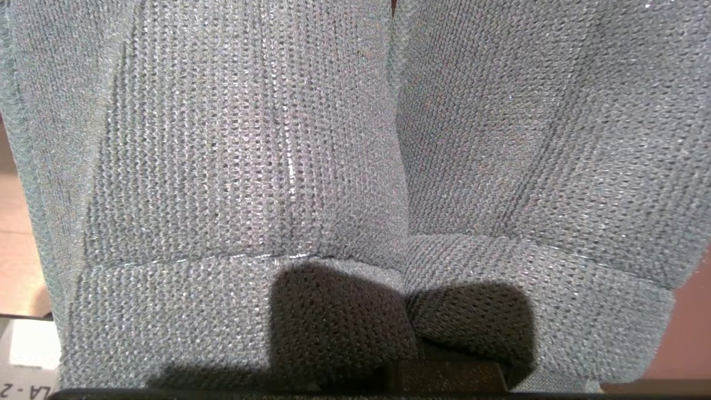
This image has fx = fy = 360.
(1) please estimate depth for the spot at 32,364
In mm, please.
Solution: ~374 millimetres
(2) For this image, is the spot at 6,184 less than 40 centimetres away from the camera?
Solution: nope
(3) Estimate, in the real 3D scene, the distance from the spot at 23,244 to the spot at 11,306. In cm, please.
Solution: ~11.7 centimetres
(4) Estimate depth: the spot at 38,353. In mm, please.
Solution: ~378 millimetres
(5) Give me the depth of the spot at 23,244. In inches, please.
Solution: ~26.3 inches
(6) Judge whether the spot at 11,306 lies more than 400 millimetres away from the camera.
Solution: yep
